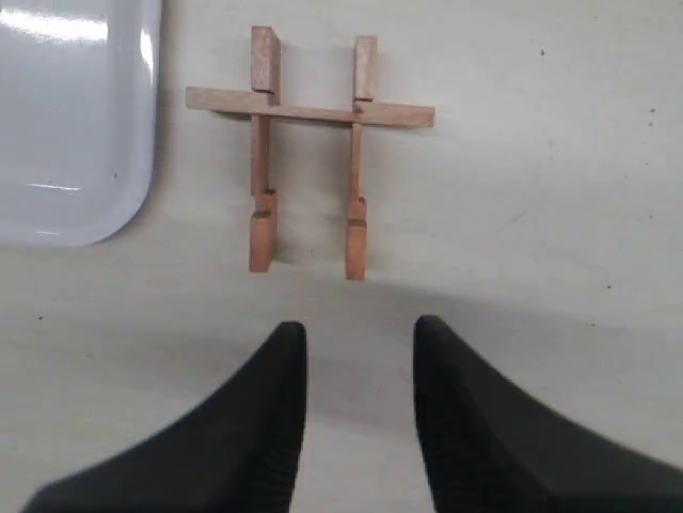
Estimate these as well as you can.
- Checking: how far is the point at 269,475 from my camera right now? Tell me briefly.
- Approximately 2.9 inches.
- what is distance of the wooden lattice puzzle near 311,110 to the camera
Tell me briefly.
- Close to 6.5 inches.
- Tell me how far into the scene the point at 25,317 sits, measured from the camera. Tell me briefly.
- It's 7.8 inches away.
